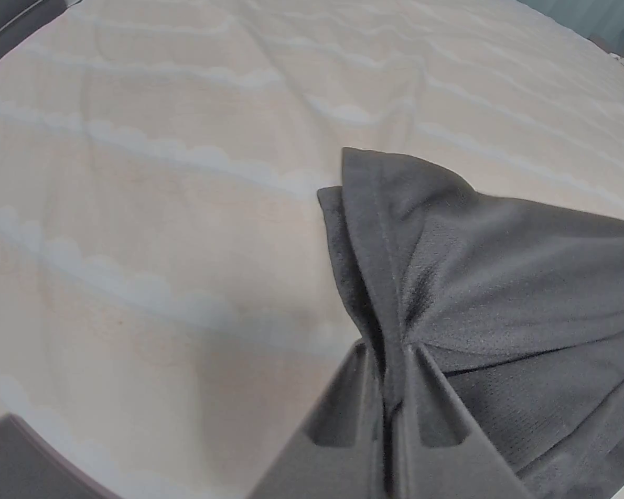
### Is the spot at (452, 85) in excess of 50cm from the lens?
No.

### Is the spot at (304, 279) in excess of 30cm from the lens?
No.

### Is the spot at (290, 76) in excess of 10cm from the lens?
Yes.

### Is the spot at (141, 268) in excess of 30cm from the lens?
No.

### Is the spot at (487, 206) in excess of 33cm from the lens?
No.

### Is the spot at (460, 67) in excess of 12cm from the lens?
Yes.

